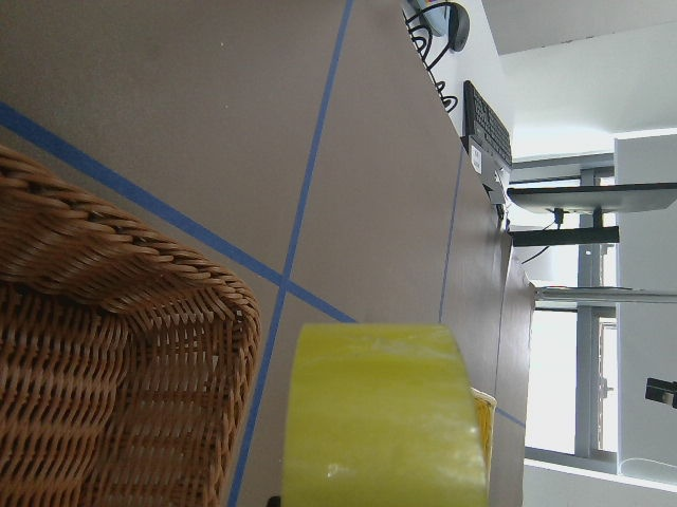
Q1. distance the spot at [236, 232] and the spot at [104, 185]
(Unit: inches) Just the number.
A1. 4.3

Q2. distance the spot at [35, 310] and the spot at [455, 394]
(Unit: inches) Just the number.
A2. 7.9

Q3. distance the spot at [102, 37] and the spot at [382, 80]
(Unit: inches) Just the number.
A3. 14.5

